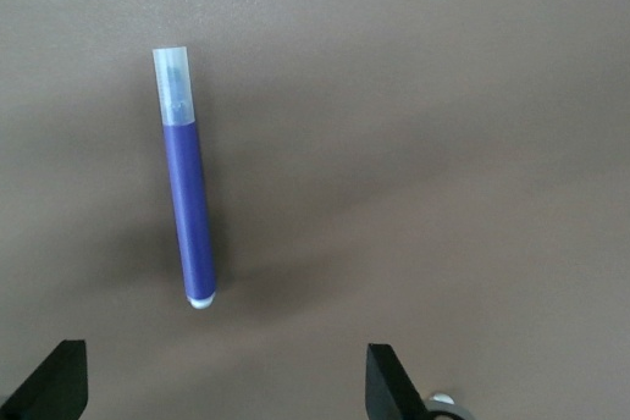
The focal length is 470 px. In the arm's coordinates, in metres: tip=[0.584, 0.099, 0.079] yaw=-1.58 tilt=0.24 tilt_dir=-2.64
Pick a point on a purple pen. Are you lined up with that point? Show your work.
Purple pen: pixel (171, 62)
Spot straight below the gripper: (217, 243)
Offset right in the picture ≈ -0.017 m
Offset up in the picture ≈ 0.094 m
Picture right, in the arm's axes = (cos(yaw), sin(yaw)) = (cos(-1.58), sin(-1.58)) = (-0.009, -1.000)
Picture up, in the arm's axes = (-sin(yaw), cos(yaw)) = (1.000, -0.009)
Move = offset right × picture right + offset up × picture up = -0.017 × (-0.009, -1.000) + 0.094 × (1.000, -0.009) = (0.094, 0.016) m
Goal = tip + move = (0.584, 0.099) + (0.094, 0.016) = (0.678, 0.115) m
Distance to move = √(0.094² + 0.016²) = 0.095 m
Lined up (within 0.02 m)? 0.095 ≥ 0.02, so no
